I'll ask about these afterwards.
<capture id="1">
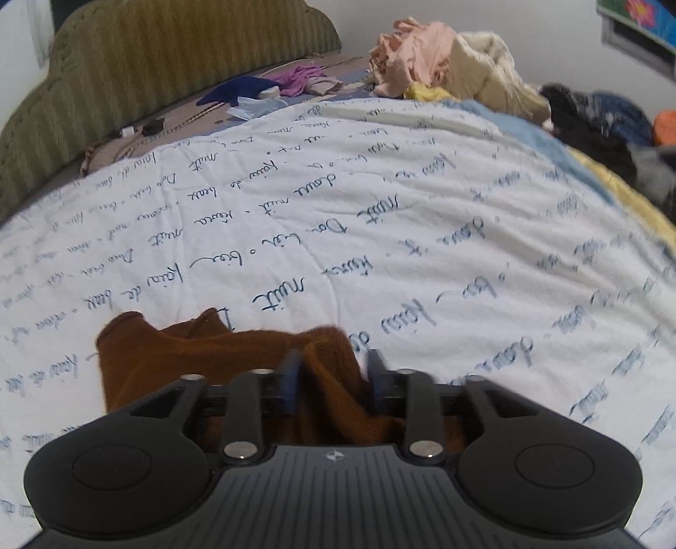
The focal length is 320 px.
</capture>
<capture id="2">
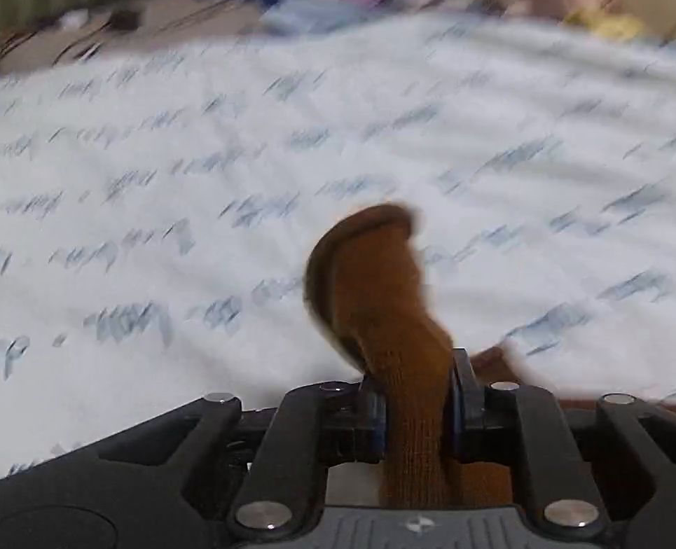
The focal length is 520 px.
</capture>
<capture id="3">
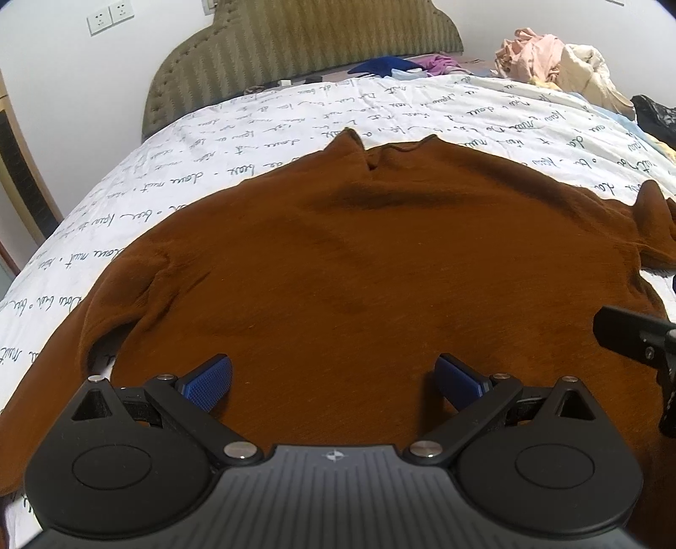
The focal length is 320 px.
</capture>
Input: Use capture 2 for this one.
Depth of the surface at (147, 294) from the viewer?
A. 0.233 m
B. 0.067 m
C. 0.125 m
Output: A
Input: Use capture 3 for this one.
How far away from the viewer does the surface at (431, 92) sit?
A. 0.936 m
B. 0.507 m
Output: B
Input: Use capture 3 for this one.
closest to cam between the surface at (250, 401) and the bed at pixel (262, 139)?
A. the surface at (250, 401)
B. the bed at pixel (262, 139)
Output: A
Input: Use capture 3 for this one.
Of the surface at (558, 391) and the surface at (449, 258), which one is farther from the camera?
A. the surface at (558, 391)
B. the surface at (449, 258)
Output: B
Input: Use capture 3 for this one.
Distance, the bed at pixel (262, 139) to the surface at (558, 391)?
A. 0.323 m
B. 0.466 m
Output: B
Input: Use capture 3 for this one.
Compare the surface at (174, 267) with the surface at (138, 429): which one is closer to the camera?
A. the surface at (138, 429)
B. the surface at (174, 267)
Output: A
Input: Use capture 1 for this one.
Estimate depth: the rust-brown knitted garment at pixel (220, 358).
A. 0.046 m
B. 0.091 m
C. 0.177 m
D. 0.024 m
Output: C
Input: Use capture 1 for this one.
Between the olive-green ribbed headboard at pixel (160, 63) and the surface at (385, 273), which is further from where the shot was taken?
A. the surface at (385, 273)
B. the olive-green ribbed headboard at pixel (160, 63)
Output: B
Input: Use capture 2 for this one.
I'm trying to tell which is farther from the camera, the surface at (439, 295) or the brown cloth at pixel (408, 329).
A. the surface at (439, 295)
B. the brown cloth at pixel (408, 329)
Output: A
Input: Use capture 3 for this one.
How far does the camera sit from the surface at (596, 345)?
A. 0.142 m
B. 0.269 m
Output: A
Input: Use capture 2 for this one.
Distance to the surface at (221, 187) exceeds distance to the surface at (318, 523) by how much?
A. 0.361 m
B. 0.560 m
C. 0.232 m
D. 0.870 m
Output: C
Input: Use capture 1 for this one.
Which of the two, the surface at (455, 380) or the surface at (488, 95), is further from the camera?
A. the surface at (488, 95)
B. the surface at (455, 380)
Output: A
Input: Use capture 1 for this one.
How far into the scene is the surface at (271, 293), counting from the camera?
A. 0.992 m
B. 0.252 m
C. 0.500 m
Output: B
